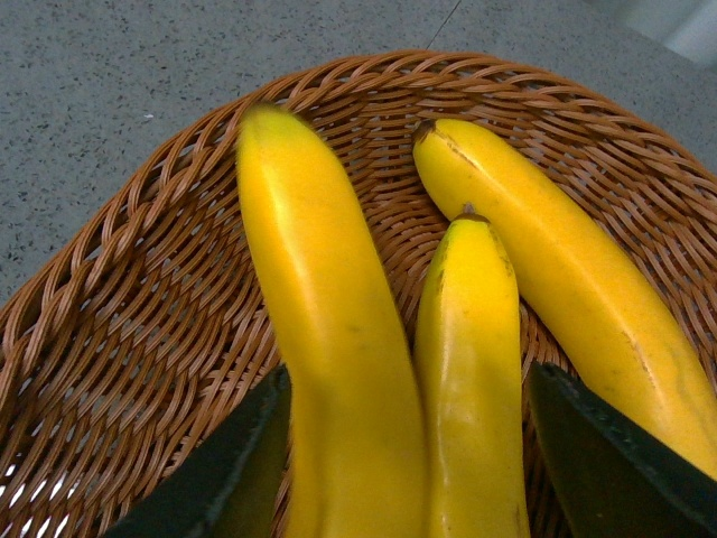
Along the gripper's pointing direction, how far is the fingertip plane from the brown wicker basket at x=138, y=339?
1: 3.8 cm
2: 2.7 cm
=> 1
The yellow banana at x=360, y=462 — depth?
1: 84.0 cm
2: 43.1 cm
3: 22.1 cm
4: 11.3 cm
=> 4
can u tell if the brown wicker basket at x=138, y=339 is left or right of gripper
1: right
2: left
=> 2
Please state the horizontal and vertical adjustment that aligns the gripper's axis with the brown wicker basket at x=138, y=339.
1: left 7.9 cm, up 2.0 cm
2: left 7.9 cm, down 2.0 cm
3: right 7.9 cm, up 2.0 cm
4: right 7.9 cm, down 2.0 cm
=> 2
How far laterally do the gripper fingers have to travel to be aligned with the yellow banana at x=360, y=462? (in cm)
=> Left 0.8 cm
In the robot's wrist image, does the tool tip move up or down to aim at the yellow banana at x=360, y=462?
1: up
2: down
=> 2
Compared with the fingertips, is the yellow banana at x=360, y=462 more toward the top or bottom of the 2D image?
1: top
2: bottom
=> 2
